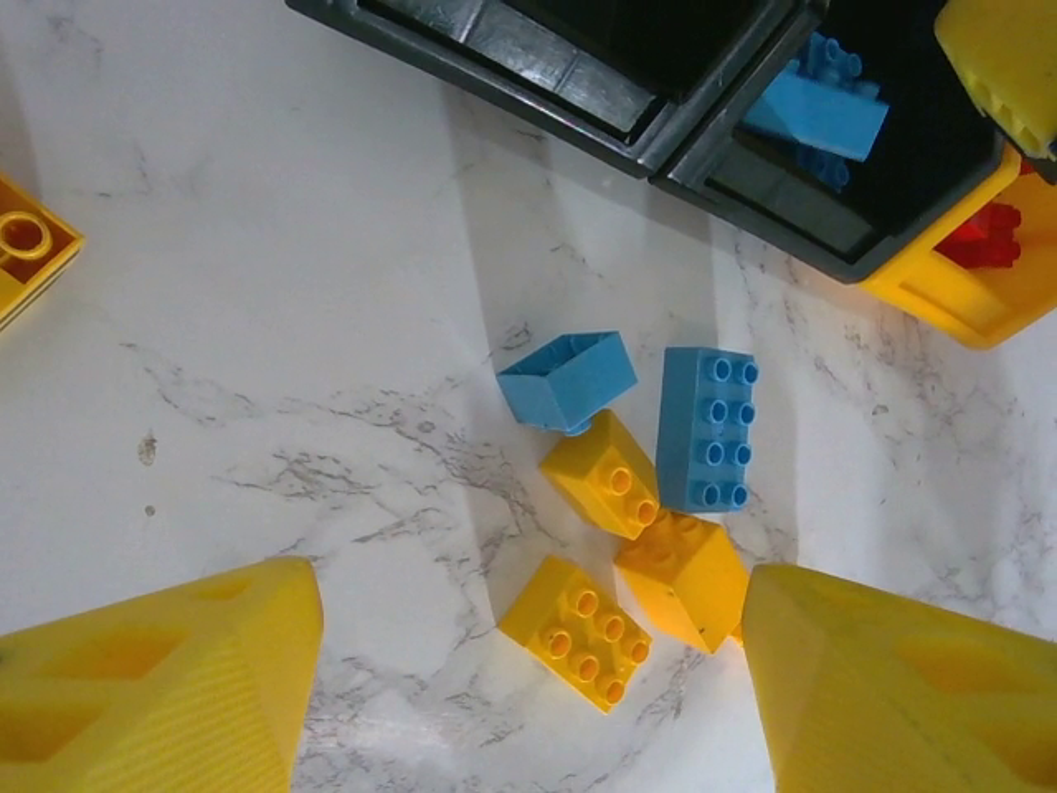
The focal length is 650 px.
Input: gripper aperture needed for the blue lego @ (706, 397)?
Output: roughly 3.5 centimetres
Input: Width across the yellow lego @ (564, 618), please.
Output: roughly 3.0 centimetres
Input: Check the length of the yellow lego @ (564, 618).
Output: roughly 5.0 centimetres
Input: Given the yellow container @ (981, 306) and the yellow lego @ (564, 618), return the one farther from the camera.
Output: the yellow container
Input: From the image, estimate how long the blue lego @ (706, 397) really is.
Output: roughly 6.2 centimetres
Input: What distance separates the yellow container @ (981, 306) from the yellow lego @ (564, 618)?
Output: roughly 25.4 centimetres
